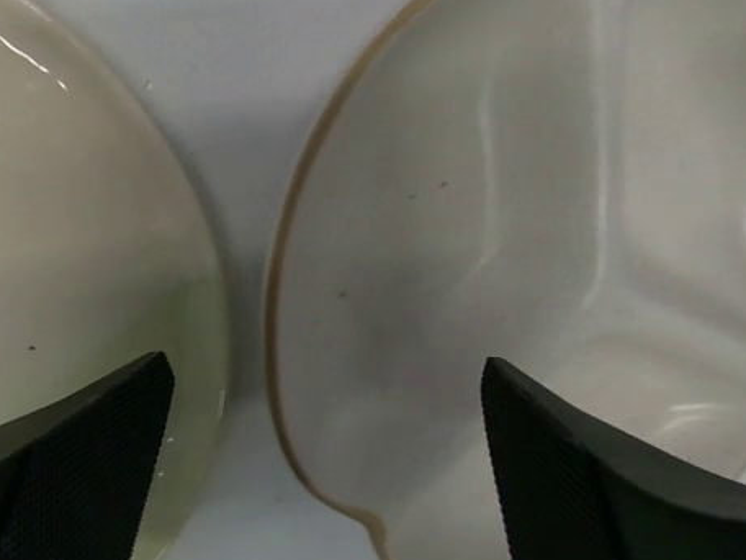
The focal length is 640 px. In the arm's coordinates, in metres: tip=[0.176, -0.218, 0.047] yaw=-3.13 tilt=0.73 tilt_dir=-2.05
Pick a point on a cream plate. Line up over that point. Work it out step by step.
Cream plate: at (581, 172)
Going straight down, the gripper lands at: (274, 315)
Error right in the picture ≈ 0.105 m
Error up in the picture ≈ 0.039 m
Picture right, in the arm's axes = (cos(yaw), sin(yaw)) = (cos(-3.13), sin(-3.13)) = (-1.000, -0.012)
Picture up, in the arm's axes = (-sin(yaw), cos(yaw)) = (0.012, -1.000)
Move = error right × picture right + error up × picture up = 0.105 × (-1.000, -0.012) + 0.039 × (0.012, -1.000) = (-0.105, -0.040) m
Goal = tip + move = (0.176, -0.218) + (-0.105, -0.040) = (0.071, -0.258) m
Distance to move = √((-0.105)² + (-0.040)²) = 0.112 m
Lined up already (within 0.02 m)? 0.112 ≥ 0.02, so no
